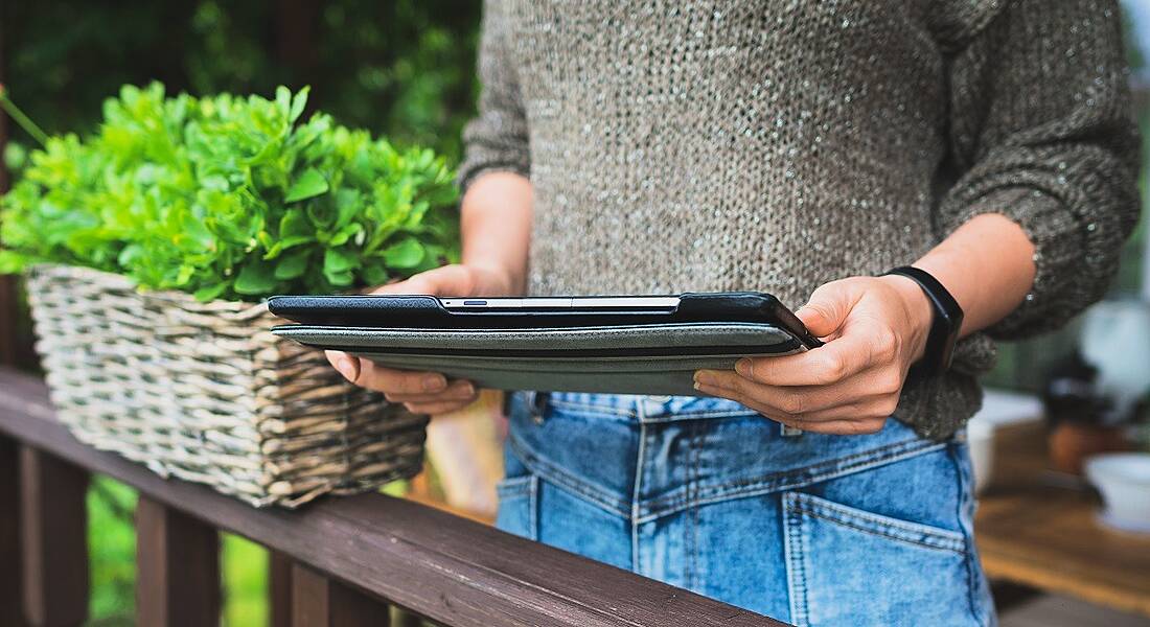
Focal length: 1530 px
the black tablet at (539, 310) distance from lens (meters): 0.650
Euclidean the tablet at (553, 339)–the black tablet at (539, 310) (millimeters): 14
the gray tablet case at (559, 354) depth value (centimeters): 67.7
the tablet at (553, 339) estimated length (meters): 0.239
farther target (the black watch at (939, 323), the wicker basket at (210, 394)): wicker basket
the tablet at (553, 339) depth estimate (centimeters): 65.6
